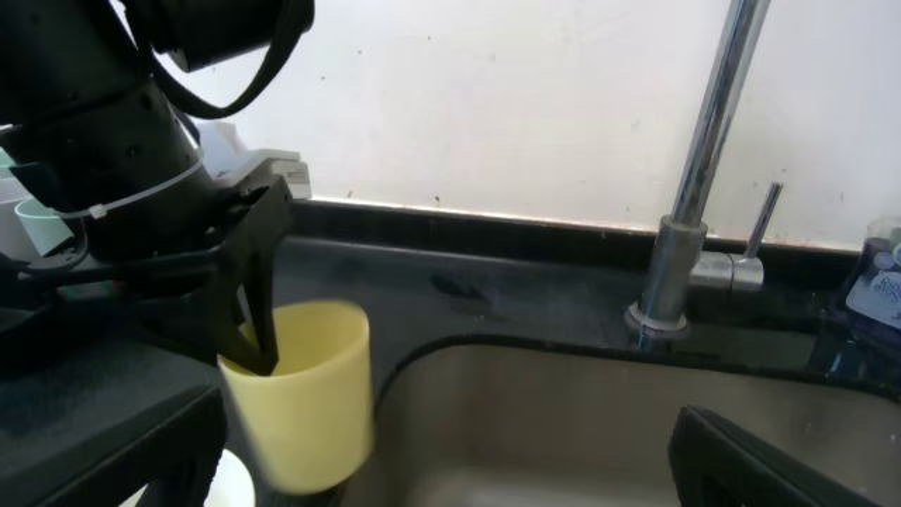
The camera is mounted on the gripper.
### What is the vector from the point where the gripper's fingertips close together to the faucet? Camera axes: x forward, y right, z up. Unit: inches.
(11.2, 7.8, 1.1)

